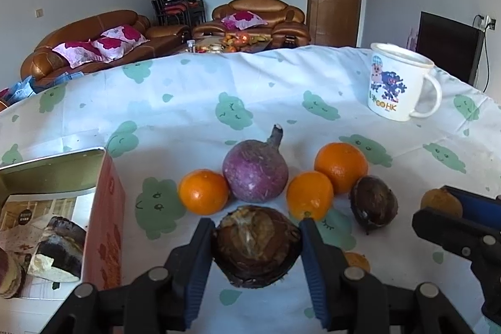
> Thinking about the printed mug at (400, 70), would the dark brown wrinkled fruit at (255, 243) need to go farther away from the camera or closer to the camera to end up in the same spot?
farther
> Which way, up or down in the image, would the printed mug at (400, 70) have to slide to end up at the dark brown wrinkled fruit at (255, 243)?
down
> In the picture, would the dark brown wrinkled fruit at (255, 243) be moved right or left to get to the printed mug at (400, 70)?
right
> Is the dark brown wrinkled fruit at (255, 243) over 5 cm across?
no
